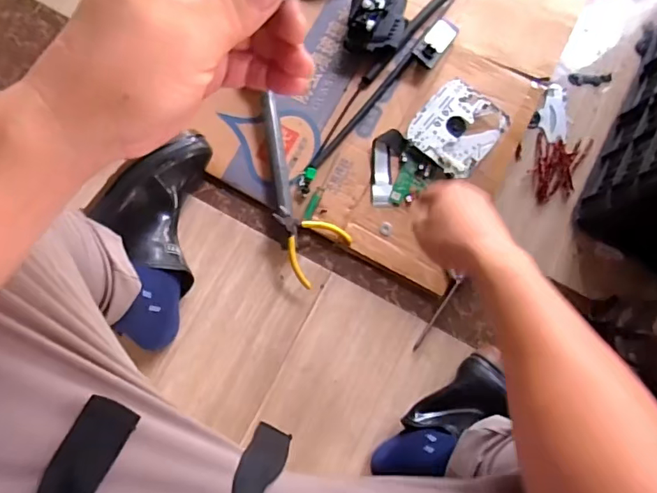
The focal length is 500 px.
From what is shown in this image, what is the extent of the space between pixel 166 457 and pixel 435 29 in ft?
2.315

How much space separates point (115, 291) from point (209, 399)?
26.1 centimetres

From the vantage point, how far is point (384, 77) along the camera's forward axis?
0.765 metres

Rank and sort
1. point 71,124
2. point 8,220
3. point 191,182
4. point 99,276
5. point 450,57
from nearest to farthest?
point 71,124, point 8,220, point 99,276, point 191,182, point 450,57

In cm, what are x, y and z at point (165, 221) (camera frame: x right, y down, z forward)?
(-22.8, -3.4, 69.7)

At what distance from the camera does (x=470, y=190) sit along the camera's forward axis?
1.496 ft

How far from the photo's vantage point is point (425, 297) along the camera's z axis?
2.412ft

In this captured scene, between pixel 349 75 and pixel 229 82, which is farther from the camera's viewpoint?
pixel 349 75

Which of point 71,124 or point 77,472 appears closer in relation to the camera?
point 71,124

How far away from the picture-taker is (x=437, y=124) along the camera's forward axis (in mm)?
735

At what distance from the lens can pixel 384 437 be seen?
707 mm

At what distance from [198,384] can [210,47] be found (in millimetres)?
570

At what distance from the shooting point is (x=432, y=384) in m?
0.721

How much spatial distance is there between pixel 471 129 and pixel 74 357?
61.1 cm

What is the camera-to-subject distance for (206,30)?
21.3 centimetres

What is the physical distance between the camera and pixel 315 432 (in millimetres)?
702

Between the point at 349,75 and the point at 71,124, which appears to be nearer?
the point at 71,124

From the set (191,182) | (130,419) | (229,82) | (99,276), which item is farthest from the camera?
(191,182)

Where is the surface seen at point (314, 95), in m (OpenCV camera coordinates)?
(-0.021, -0.230, 0.759)

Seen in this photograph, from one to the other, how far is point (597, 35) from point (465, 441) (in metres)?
0.693

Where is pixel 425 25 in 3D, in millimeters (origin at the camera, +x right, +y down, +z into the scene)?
(151, -344, 778)

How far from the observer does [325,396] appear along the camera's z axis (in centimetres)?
71.0

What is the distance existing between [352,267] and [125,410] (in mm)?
468
